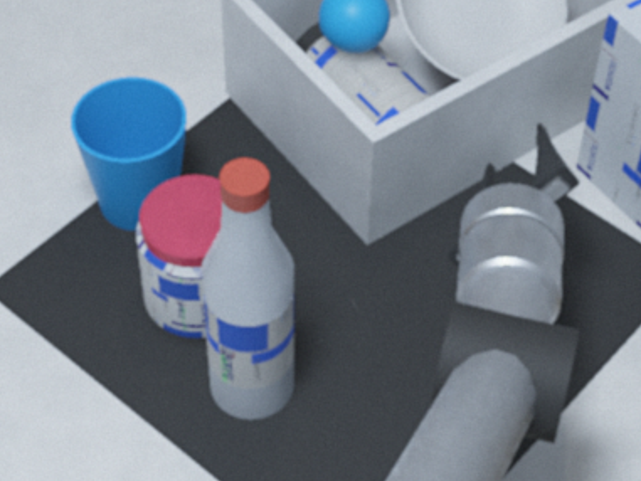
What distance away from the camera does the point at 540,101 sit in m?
1.226

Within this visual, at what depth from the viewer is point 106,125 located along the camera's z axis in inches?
47.38

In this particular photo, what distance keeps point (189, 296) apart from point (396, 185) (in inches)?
7.27

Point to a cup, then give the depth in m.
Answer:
[128, 133], 1.219 m

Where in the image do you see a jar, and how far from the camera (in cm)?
(179, 251), 107.7 cm

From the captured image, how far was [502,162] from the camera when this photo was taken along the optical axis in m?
1.254

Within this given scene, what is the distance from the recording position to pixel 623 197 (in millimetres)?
1222

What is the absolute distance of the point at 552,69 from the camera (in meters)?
1.203

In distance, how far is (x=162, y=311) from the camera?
1.135 m

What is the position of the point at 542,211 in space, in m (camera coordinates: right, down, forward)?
(0.149, -0.020, 1.040)

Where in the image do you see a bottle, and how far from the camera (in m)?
[249,300], 1.000 m

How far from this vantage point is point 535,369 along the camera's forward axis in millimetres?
912

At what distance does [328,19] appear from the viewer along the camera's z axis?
119.8 centimetres

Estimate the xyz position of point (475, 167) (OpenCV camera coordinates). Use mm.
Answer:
(123, -58, 1232)
